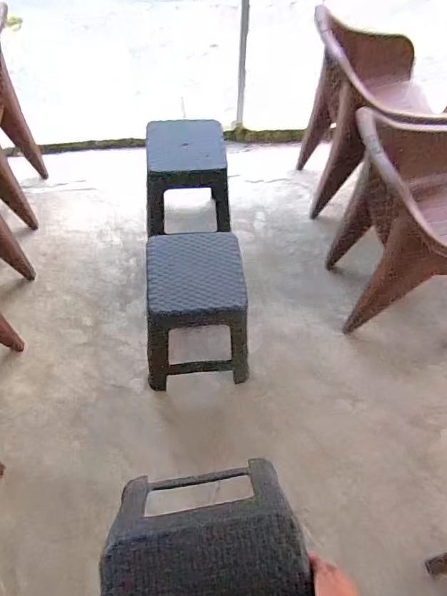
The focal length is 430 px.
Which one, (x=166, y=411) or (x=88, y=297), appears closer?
(x=166, y=411)

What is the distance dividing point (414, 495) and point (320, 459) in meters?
0.31

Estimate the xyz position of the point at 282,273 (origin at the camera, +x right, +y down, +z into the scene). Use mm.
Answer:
(247, -103, 1800)

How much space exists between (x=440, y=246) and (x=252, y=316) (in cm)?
73.2

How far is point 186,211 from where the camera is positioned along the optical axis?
1.86 m

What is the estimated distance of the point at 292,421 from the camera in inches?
58.56

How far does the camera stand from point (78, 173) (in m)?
2.05

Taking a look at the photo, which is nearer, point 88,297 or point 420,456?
point 420,456

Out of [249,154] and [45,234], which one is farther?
[249,154]

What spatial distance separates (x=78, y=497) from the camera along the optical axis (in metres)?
1.34

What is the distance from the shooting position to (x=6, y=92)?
5.343 ft

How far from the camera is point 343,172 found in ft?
5.72

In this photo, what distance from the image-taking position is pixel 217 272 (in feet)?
4.10

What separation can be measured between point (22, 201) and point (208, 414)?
3.755 ft

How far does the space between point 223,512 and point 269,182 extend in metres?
1.72

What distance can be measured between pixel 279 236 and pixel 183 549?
1.47m

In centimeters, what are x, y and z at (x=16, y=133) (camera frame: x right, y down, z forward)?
(-86.3, -68.5, 178.4)

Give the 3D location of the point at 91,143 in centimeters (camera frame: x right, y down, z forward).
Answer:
(-63.9, -74.2, 206.8)

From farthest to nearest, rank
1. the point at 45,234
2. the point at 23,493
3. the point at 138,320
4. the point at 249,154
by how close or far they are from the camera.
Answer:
the point at 249,154 → the point at 45,234 → the point at 138,320 → the point at 23,493

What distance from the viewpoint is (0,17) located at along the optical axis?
1392 millimetres

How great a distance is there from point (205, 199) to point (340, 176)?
57.1cm

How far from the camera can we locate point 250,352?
1.61m

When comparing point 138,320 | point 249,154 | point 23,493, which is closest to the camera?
point 23,493
